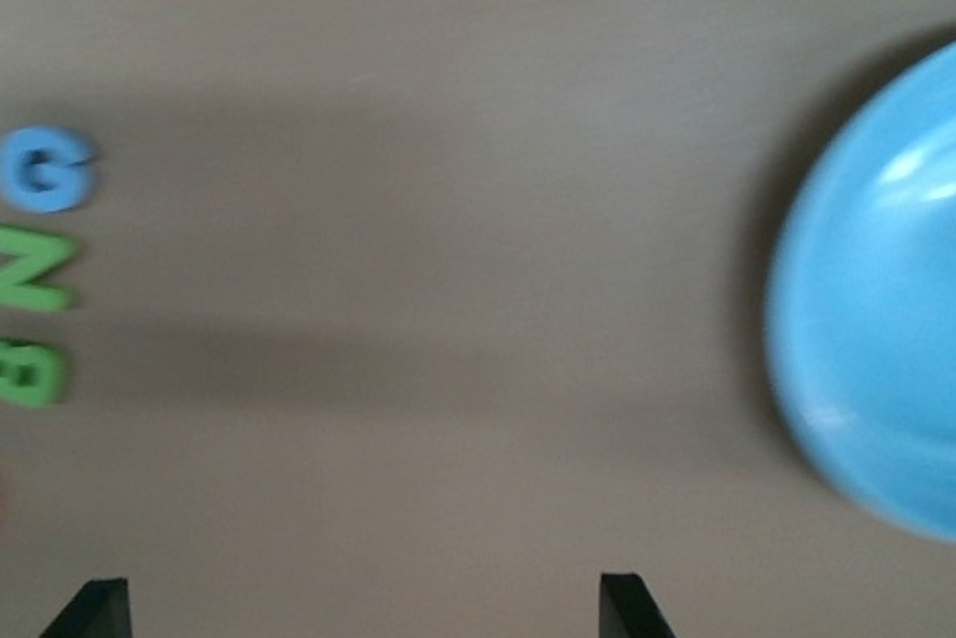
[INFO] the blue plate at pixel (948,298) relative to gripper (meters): right 0.215, up 0.044, forward 0.140
